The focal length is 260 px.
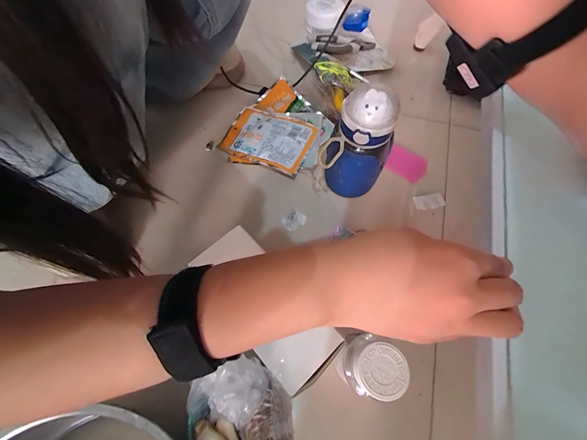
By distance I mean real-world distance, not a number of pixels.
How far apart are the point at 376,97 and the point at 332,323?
0.275 meters

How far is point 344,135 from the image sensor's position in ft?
1.190

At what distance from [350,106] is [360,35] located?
461 mm

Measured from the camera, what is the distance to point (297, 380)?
28.0 centimetres

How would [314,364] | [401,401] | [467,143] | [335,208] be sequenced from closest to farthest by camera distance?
[314,364]
[401,401]
[335,208]
[467,143]

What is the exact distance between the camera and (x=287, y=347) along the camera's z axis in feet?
0.975

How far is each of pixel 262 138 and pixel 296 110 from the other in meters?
0.101

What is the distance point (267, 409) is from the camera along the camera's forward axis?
25.8 centimetres

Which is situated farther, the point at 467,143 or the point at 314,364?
the point at 467,143

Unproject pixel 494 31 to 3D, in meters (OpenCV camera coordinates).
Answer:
(0.153, -0.143, 0.199)

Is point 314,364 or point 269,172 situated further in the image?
point 269,172

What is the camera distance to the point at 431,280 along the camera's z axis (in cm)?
15.5

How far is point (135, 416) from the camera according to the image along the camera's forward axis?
0.830 feet

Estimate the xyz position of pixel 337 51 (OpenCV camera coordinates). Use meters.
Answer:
(0.100, -0.388, 0.604)

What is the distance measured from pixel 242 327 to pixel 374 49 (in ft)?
2.332

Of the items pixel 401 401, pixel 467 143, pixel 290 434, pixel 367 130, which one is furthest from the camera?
pixel 467 143

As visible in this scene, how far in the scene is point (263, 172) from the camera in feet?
1.665

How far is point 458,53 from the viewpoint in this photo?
25.8 cm

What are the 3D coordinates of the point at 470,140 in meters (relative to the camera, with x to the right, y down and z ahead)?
(0.355, -0.160, 0.527)

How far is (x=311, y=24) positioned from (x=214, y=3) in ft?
1.562

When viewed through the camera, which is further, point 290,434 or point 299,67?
point 299,67

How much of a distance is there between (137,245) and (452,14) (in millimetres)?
405

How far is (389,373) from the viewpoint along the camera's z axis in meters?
0.255
